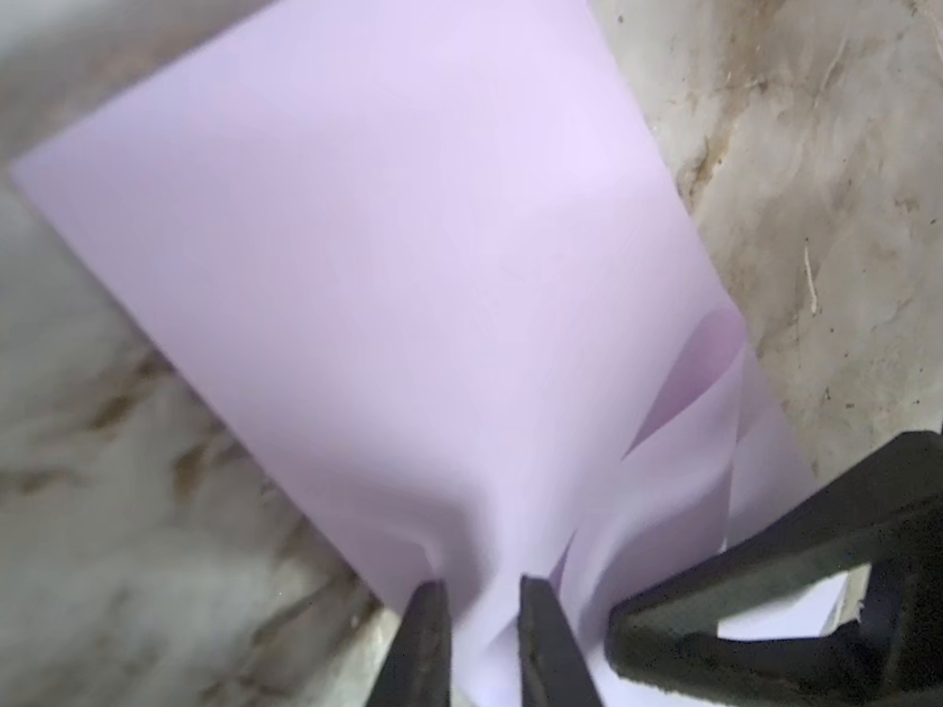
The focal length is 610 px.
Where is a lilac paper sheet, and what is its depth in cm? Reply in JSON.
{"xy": [375, 211], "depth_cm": 9.8}
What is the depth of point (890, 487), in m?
0.123
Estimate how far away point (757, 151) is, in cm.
15.2
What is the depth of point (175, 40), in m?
0.083
